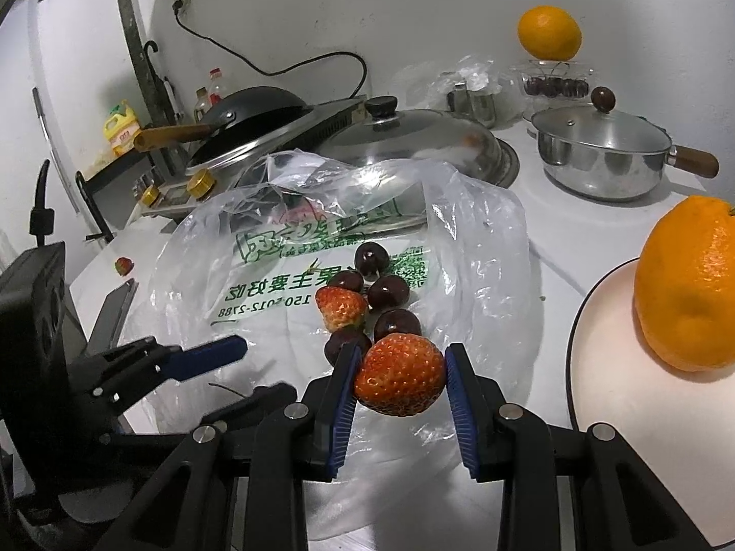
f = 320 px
Q1. If the arm on the image's right takes whichever of the two is further right, which does it take, the strawberry at <401, 376> or the steel saucepan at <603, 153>?
A1. the steel saucepan

Q2. Scanning the photo from top to bottom, do you reach the steel saucepan before the big orange at <549, 33>?
A2. no

Q3. Suppose the robot wants the big orange at <549, 33> to leave its view as fast as possible. Should it rotate the camera right or left?
A3. left

Q4. Which direction, left or right from the camera's perspective, does the big orange at <549, 33> travel if someone pushes it directly away from the strawberry at <401, 376>?
A4. right

Q5. If the big orange at <549, 33> were moved to exactly where the strawberry at <401, 376> is, would it look bigger in the photo?
A5. yes

